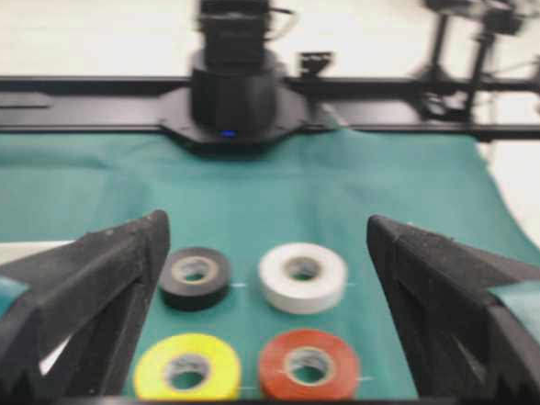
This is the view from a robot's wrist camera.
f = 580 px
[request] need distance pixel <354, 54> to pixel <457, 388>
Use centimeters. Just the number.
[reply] 308
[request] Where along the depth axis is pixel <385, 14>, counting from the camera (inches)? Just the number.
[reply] 144
